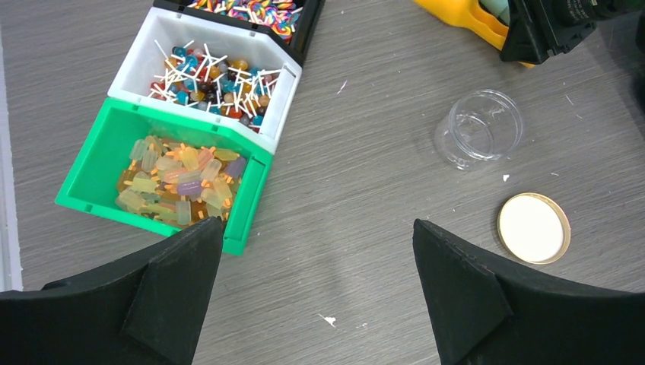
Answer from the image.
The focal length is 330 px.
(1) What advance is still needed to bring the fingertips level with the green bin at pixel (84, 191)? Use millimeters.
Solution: Looking down the gripper's axis, the fingertips are behind the green bin at pixel (84, 191) by 125 mm.
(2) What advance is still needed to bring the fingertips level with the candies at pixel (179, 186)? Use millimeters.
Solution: Looking down the gripper's axis, the fingertips are behind the candies at pixel (179, 186) by 149 mm.
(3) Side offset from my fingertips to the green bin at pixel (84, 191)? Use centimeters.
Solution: In the left-right direction, the green bin at pixel (84, 191) is displaced from the claw by 24.0 cm to the left.
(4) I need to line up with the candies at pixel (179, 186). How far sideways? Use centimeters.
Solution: The left-right offset of the candies at pixel (179, 186) with respect to the end effector is 15.6 cm to the left.
